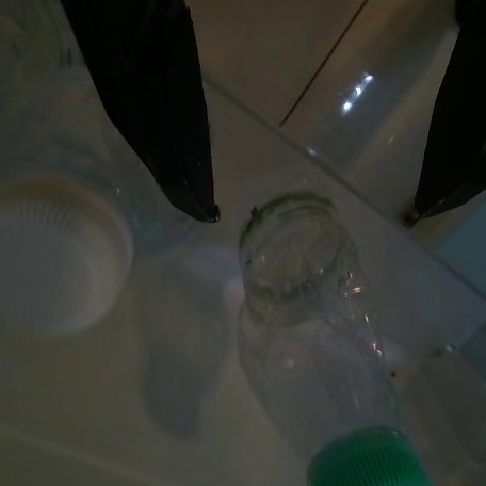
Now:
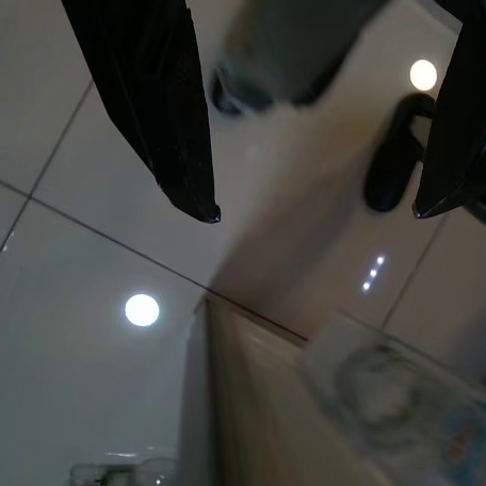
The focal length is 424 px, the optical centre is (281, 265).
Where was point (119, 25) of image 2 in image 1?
on the gripper
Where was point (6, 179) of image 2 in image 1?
out of view
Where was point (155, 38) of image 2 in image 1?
on the gripper
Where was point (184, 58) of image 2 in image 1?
on the gripper
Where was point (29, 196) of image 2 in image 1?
out of view
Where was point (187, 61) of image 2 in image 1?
on the gripper
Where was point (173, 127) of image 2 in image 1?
on the gripper
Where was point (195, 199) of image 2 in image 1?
on the gripper
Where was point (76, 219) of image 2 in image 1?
out of view
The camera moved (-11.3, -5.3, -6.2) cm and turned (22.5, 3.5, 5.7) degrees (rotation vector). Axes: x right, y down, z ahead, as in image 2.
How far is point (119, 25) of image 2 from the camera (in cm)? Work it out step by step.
Match in image 1: it moves with the camera, so can't triangulate
Depth by eye: about 6.5 cm
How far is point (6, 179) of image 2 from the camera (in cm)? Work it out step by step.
Match in image 1: out of view, so can't triangulate
Depth by eye: about 57.3 cm
